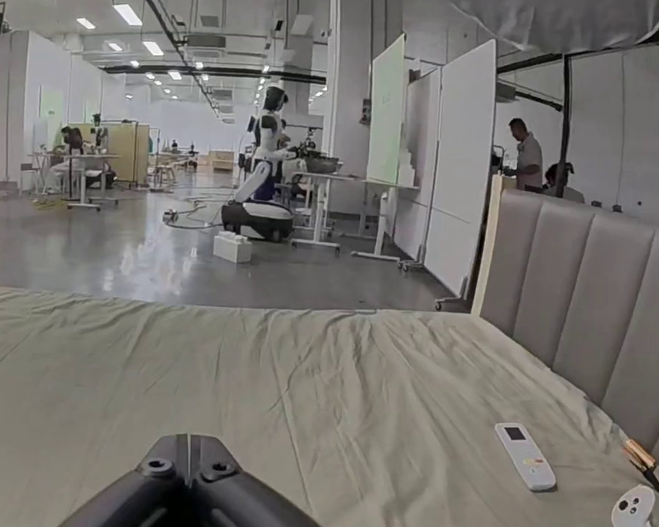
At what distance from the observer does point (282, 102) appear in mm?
4086

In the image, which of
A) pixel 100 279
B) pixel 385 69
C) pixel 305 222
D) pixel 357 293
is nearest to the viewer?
pixel 100 279

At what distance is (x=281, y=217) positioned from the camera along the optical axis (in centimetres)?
399.7

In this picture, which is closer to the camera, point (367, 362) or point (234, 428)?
point (234, 428)

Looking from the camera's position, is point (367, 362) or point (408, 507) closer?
point (408, 507)

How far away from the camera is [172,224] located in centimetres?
438.9

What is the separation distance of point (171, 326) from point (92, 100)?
7.408 meters

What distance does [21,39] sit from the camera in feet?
16.026

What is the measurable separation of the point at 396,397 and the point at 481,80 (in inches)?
101.89

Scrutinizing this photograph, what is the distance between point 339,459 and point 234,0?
822.7 cm

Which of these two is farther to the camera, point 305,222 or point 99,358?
point 305,222

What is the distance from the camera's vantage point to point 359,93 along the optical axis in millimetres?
5748

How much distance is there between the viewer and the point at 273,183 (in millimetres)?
4167

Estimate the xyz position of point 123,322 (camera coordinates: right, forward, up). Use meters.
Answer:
(-0.419, 0.760, -0.125)

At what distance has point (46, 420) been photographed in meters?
0.421

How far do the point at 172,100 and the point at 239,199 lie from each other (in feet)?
12.868

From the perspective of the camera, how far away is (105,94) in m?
6.235

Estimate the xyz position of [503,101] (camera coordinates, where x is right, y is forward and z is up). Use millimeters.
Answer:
(4206, 8685, 3555)

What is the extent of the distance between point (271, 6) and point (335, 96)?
2887mm

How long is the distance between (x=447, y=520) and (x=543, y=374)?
49.5 cm

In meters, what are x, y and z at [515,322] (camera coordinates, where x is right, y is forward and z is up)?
(0.468, 0.968, -0.138)

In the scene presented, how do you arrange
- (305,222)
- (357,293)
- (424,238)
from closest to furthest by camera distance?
(357,293) → (424,238) → (305,222)

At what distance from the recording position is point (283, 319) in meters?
0.931
